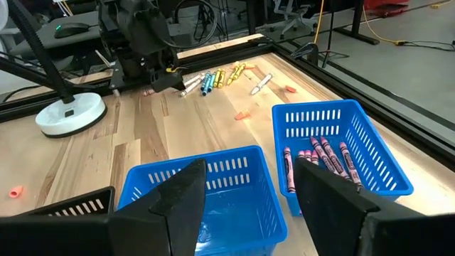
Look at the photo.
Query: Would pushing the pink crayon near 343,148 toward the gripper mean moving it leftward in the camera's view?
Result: Yes
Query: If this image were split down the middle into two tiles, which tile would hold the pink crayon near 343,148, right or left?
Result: Right
